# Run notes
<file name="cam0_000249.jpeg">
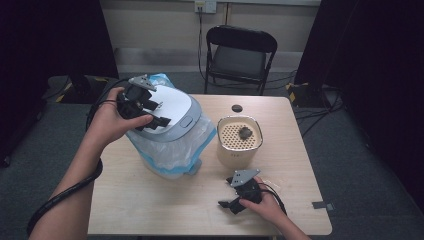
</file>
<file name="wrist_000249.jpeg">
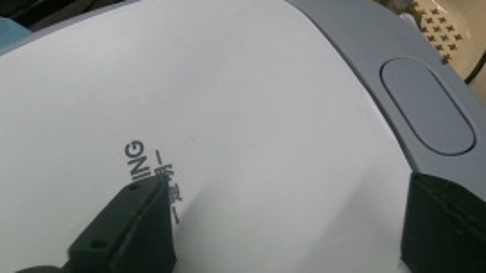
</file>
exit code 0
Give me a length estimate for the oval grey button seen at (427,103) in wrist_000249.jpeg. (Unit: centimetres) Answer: Approximately 3.9 cm
